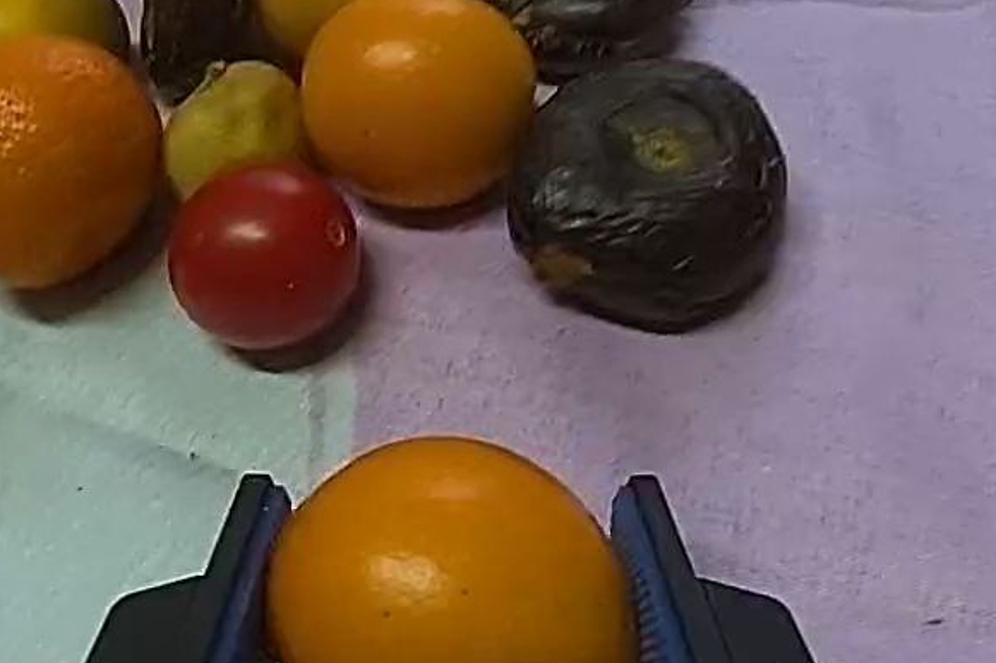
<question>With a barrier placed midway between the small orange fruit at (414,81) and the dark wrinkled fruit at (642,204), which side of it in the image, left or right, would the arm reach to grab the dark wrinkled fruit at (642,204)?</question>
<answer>right</answer>
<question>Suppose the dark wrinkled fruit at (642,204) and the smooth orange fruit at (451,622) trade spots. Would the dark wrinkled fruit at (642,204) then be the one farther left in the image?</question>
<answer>yes</answer>
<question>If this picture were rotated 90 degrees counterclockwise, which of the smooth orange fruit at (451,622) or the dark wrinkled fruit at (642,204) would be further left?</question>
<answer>the dark wrinkled fruit</answer>
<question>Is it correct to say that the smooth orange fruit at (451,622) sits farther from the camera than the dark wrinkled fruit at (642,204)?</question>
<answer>no</answer>
